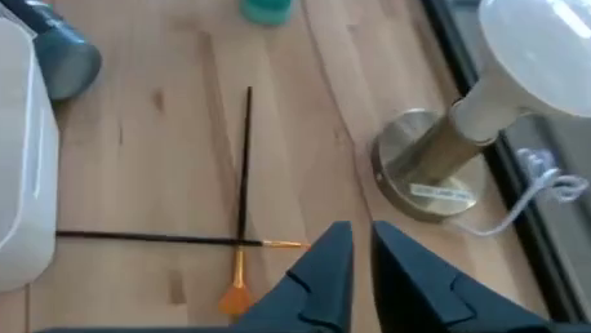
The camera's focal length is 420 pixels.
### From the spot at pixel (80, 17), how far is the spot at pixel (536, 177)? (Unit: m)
around 0.403 metres

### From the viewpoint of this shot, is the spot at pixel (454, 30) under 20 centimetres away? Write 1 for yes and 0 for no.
0

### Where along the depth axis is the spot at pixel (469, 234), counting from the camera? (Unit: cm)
around 33.6 centimetres

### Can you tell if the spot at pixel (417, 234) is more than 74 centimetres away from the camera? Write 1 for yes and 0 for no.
0

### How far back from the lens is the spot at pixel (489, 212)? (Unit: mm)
around 348 millimetres

